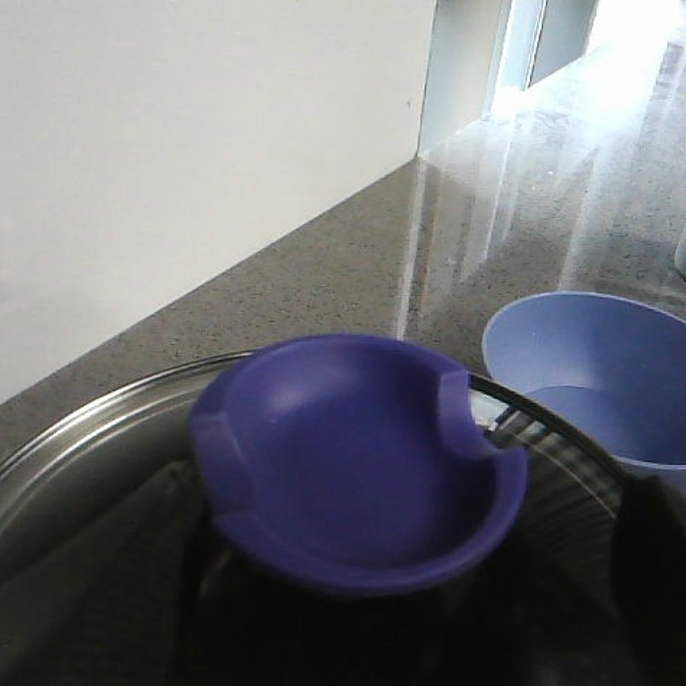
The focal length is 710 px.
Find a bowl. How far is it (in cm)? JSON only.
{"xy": [354, 477], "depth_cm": 13.0}
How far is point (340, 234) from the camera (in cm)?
58.9
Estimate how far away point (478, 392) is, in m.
0.203
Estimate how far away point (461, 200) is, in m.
0.680
